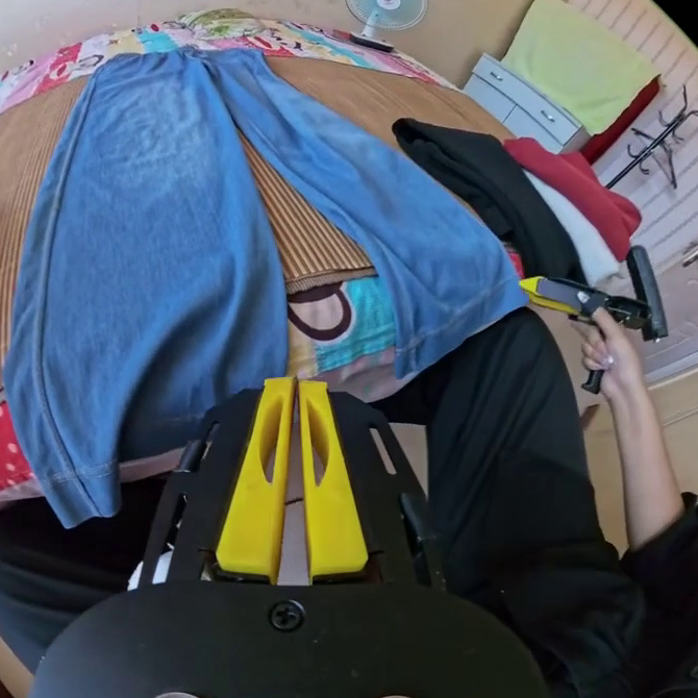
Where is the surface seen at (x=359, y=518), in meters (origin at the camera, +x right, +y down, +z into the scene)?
(0.004, 0.043, 0.067)

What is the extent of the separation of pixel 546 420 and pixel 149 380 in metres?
0.447

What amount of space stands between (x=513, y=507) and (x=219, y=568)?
13.92 inches

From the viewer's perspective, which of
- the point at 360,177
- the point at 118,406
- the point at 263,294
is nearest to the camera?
the point at 118,406

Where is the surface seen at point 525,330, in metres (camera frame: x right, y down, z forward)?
(0.277, -0.035, 0.421)

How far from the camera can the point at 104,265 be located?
19.7cm

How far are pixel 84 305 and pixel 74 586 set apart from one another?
25.4cm

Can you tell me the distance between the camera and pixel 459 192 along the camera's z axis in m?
0.459

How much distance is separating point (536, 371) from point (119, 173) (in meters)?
0.606

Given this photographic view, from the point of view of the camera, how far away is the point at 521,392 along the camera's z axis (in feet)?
1.225

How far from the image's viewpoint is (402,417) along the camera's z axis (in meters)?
0.607

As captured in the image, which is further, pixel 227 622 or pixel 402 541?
pixel 402 541

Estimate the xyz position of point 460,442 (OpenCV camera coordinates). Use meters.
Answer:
(0.164, 0.127, 0.393)

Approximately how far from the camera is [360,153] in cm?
39.8

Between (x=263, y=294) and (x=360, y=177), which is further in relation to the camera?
(x=360, y=177)

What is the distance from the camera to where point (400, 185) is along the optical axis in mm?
395

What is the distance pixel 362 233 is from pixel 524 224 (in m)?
0.321

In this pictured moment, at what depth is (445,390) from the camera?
0.467 meters

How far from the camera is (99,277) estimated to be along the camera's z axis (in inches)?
7.50

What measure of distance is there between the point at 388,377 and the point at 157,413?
0.295 m

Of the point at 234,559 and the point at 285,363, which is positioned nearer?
the point at 234,559

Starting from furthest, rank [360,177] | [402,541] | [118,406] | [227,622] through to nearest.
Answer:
[360,177] > [118,406] > [402,541] > [227,622]

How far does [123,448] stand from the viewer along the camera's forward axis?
17.2cm
